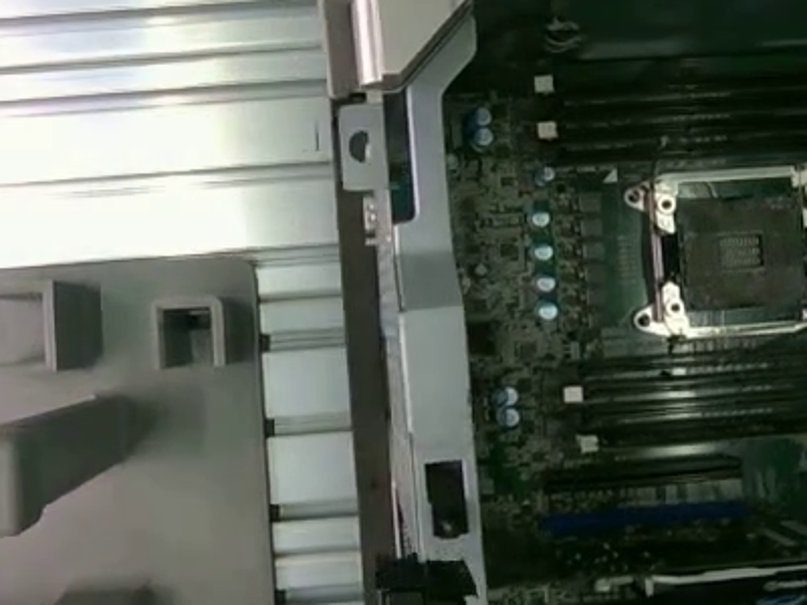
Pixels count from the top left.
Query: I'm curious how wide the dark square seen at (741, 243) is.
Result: ~2.3 inches
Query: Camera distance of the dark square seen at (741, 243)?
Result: ~14.2 inches
